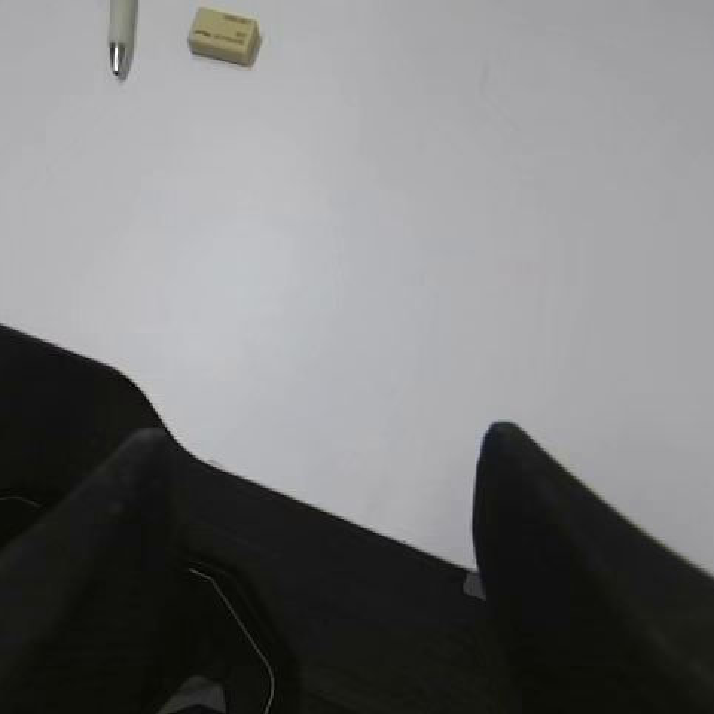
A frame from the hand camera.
1. Euclidean distance, fingertips → the pen?
About 0.332 m.
2. By how much should the gripper move forward to bring its tips level with the boxy yellow eraser?
About 0.306 m.
3. am I lined up on the boxy yellow eraser to within 0.049 m
Nope.
